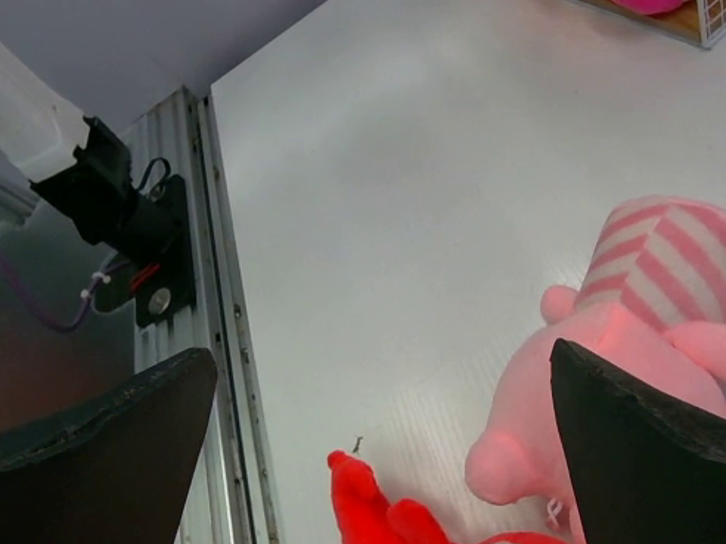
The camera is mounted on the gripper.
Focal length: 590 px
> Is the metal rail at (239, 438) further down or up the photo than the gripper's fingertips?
down
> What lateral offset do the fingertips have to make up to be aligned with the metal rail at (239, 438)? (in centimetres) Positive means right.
-12
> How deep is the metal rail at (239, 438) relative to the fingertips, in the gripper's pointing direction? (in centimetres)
12
